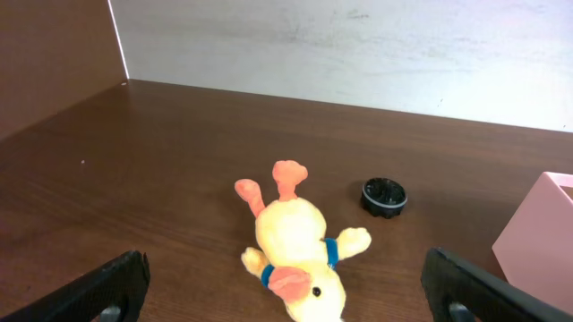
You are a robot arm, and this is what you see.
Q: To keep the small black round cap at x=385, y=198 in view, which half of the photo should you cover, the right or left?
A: left
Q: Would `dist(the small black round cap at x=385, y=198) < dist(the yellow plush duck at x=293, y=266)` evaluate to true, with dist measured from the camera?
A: no
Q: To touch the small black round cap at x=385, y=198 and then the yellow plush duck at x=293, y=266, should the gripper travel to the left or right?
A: left
